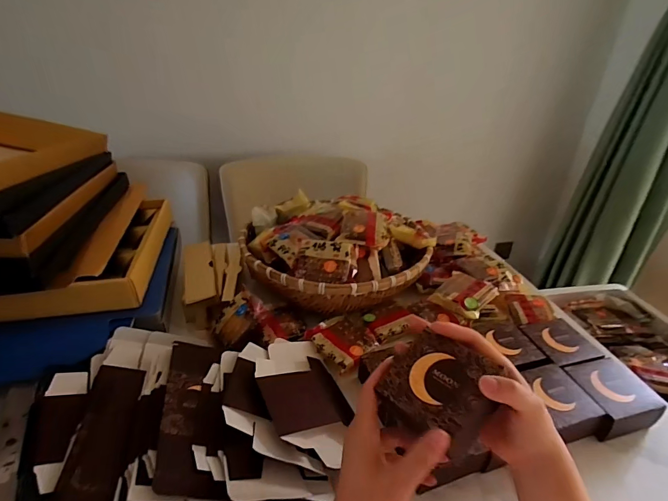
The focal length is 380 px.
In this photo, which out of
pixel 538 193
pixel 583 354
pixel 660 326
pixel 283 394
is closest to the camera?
pixel 283 394

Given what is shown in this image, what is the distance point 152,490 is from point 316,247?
0.37 meters

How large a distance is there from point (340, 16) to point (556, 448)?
4.628 ft

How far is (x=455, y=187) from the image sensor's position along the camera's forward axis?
1.61m

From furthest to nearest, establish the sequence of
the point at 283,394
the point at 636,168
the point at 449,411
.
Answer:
the point at 636,168, the point at 283,394, the point at 449,411

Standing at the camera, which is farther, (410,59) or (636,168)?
(410,59)

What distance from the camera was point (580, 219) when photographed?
1312 millimetres

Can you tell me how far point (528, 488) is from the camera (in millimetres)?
349

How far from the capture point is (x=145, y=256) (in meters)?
0.63

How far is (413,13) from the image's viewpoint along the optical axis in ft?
4.31

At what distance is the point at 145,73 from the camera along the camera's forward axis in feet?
4.33

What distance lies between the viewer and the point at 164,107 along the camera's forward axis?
1.35 m

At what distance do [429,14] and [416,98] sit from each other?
27.9 cm

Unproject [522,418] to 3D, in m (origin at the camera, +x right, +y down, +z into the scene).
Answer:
(0.164, 0.147, 0.331)

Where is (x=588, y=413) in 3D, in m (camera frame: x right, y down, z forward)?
(0.314, 0.201, 0.467)

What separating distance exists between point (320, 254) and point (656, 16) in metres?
1.40

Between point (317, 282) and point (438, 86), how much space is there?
116.3 centimetres

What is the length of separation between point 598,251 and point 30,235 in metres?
1.49

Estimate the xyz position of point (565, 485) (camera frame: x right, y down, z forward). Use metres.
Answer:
(0.205, 0.208, 0.335)

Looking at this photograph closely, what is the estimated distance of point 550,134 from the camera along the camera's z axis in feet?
4.86

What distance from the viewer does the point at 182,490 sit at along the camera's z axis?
372 millimetres

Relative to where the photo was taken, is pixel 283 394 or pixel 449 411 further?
pixel 283 394

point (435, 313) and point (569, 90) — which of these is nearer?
point (435, 313)
